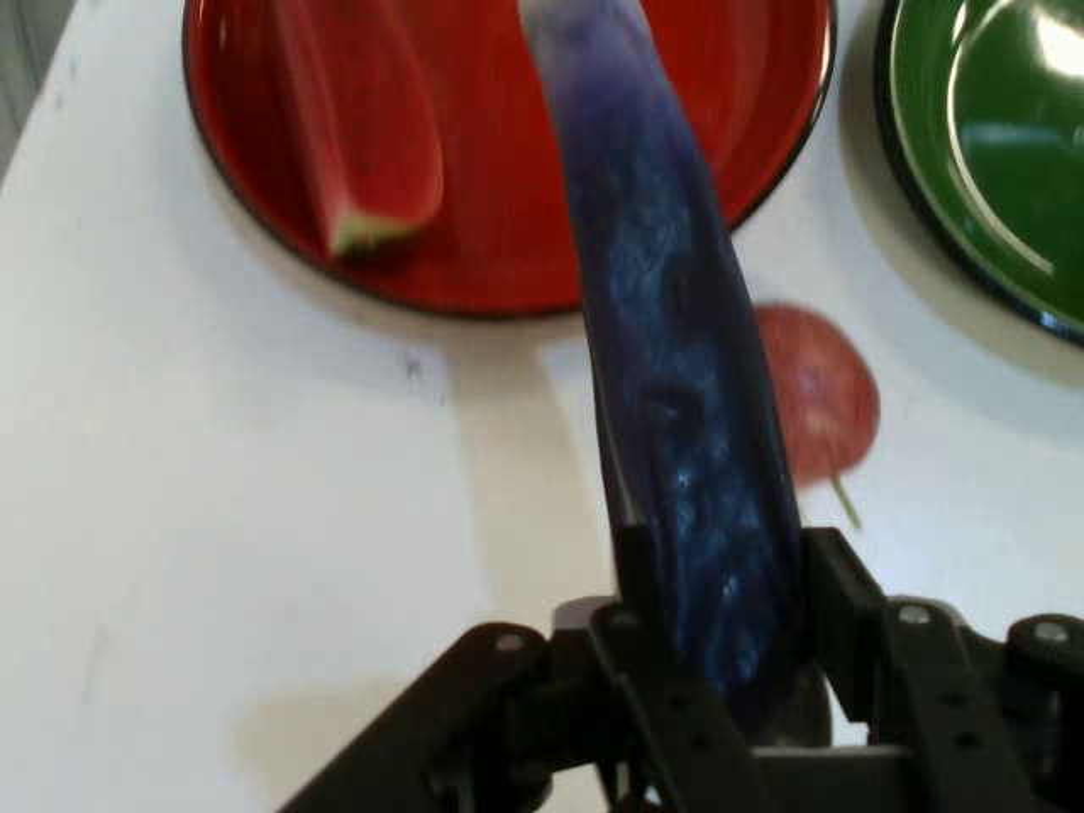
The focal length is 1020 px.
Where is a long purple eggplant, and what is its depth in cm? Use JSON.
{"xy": [668, 358], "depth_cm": 17.8}
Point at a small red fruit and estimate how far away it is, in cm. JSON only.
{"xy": [832, 397], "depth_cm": 32.6}
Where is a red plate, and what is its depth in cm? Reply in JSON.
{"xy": [508, 256], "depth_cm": 39.1}
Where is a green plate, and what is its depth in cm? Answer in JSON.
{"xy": [991, 154], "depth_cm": 39.5}
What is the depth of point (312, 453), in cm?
38.4
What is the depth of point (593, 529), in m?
0.371
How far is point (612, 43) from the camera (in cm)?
19.9
